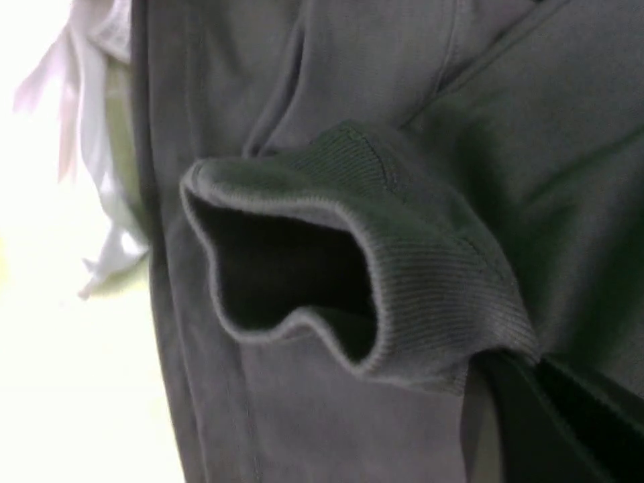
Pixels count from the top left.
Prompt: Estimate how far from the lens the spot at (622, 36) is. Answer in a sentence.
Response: The spot at (622, 36) has a depth from the camera of 21.0 centimetres.

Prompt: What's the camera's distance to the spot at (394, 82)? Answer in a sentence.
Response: The range from the camera to the spot at (394, 82) is 21.3 centimetres.

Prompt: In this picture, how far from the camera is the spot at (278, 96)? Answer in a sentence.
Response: Measured from the camera, the spot at (278, 96) is 21.2 centimetres away.

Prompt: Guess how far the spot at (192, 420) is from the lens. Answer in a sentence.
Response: Relative to the camera, the spot at (192, 420) sits at a depth of 23.9 centimetres.

